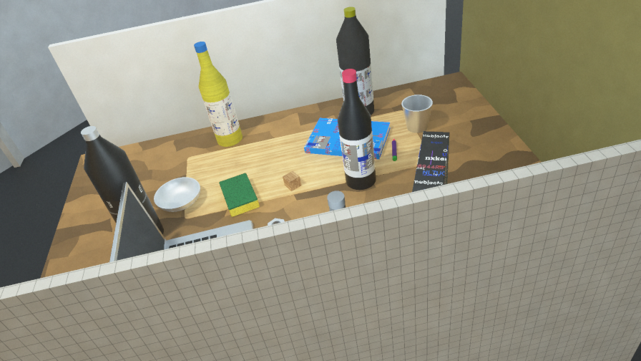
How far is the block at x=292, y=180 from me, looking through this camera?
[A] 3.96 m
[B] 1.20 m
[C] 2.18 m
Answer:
[B]
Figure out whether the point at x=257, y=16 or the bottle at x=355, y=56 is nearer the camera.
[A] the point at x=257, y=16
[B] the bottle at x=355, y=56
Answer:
[B]
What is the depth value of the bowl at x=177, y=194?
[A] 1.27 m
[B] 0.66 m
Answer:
[A]
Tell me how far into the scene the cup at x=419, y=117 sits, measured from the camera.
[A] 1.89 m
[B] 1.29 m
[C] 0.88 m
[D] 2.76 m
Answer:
[B]
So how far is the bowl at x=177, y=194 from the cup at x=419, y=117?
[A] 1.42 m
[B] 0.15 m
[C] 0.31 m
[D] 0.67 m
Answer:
[D]
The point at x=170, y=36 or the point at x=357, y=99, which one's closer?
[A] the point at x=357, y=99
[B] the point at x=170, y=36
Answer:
[A]
